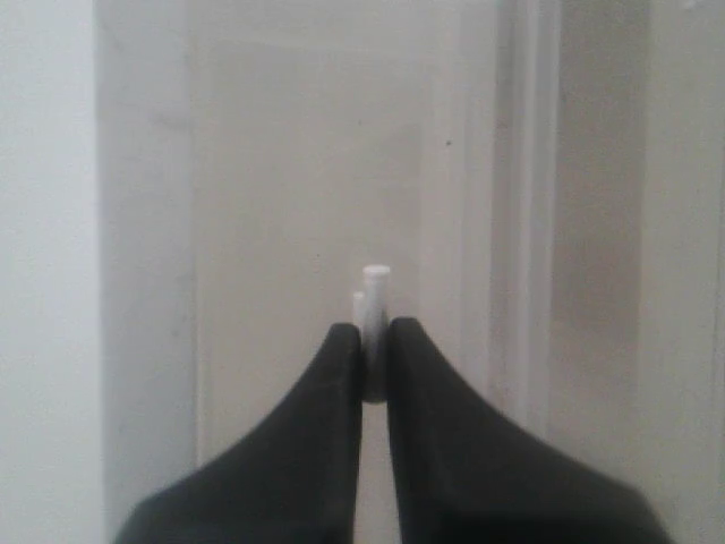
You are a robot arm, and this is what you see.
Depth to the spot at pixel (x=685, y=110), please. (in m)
0.159 m.
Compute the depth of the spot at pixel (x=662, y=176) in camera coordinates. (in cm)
15.9 cm.
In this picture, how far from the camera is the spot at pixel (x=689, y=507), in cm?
16.6 cm.
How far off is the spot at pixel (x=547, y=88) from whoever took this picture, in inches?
5.9 in.
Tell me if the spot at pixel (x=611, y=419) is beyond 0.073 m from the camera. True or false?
True.
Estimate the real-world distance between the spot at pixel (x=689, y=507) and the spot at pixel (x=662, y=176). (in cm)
9.8 cm.
